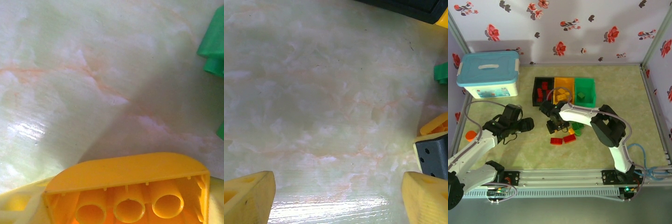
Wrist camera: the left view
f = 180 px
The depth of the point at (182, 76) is 7.8 centimeters.
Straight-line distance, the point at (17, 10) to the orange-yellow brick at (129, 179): 7.9 centimeters.
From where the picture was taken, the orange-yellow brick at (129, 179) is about 6.7 centimeters away.
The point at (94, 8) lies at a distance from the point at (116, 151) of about 6.4 centimeters.
